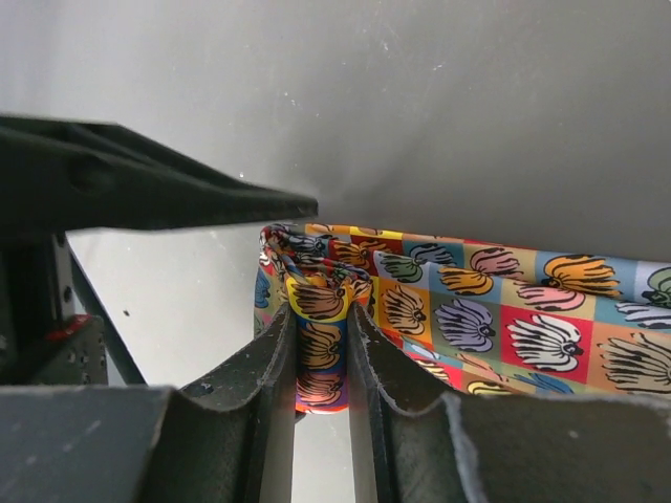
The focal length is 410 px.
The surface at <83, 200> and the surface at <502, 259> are 4.0 in apart.
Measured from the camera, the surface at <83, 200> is 3.3 in away.
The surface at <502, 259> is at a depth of 4.3 in.
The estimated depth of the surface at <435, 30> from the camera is 4.5 in.
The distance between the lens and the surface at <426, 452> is 1.4 in.
